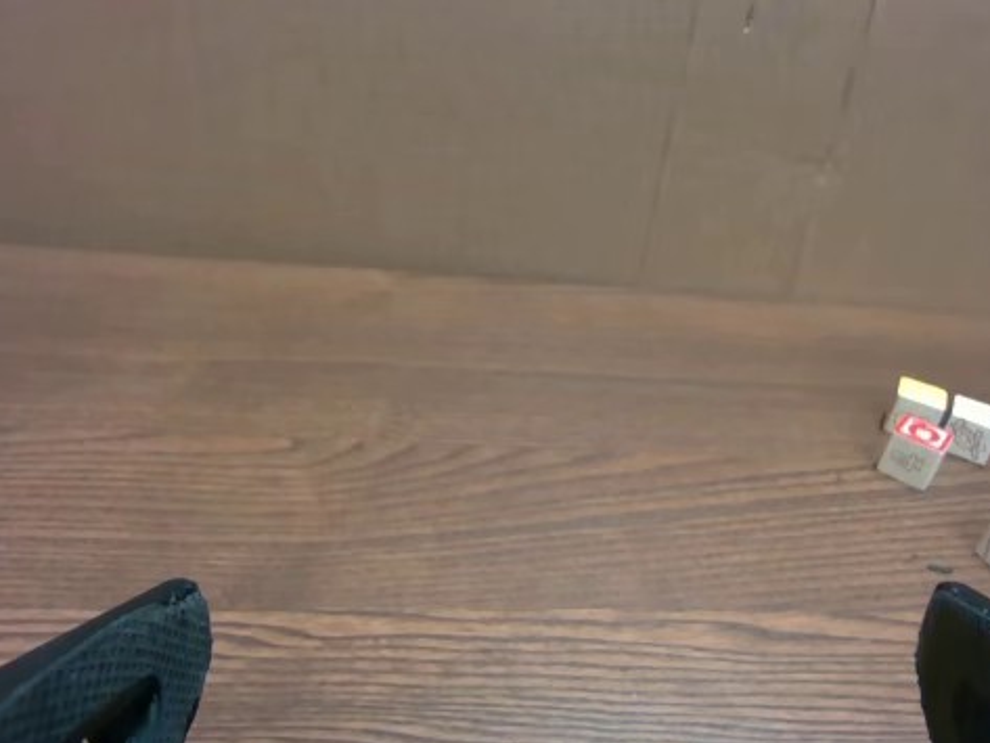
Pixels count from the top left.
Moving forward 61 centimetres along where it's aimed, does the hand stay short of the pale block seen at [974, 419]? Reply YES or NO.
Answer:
NO
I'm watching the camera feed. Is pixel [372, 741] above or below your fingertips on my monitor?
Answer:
In the image, pixel [372, 741] is below the fingertips.
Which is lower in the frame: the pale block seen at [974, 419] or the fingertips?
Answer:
The fingertips are lower in the frame.
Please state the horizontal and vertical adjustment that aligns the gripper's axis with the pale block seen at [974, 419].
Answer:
To center the pale block seen at [974, 419] on the tool axis, the gripper moves 27.0 centimetres to the right and 14.3 centimetres down.
